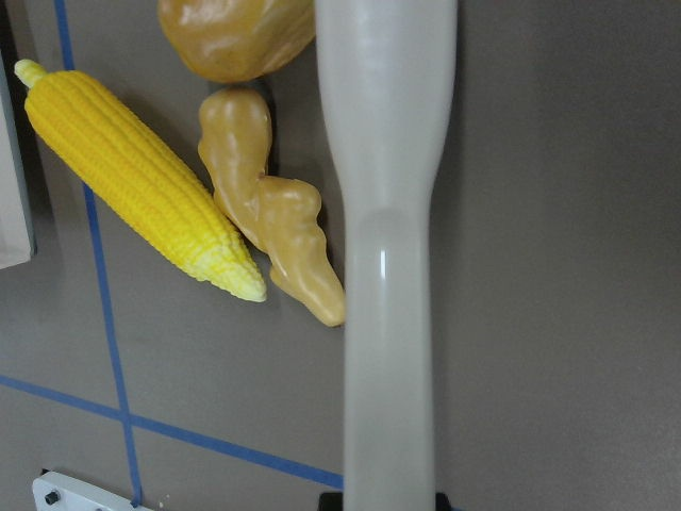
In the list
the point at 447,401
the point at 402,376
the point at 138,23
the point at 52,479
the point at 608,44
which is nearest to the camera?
the point at 402,376

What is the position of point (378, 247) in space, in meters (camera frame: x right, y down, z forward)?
(0.011, -0.002, 0.146)

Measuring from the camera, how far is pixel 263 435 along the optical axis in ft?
1.054

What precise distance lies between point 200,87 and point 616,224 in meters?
0.225

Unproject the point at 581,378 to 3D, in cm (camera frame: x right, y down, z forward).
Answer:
(10.8, 5.6, 22.1)

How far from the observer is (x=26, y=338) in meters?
0.429

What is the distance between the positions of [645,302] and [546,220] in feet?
0.169

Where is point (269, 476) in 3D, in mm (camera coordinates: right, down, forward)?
(-48, 148, 327)

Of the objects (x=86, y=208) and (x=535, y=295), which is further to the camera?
(x=86, y=208)

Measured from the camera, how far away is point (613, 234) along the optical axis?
7.99 inches

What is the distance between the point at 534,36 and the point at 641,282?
4.32 inches

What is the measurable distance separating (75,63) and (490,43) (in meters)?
0.269

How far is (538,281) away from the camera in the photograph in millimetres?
220

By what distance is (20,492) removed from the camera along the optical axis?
50.1cm

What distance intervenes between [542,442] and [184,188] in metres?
0.223

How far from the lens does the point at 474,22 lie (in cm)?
20.9

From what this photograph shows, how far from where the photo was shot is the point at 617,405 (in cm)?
21.7

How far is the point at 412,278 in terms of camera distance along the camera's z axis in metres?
0.145

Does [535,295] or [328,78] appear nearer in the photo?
[328,78]

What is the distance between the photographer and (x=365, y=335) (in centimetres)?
14.3

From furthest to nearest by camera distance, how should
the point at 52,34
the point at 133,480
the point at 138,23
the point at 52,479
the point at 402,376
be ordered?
the point at 52,479 → the point at 133,480 → the point at 52,34 → the point at 138,23 → the point at 402,376

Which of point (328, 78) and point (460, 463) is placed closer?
point (328, 78)

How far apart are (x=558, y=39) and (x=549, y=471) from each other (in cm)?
19.5
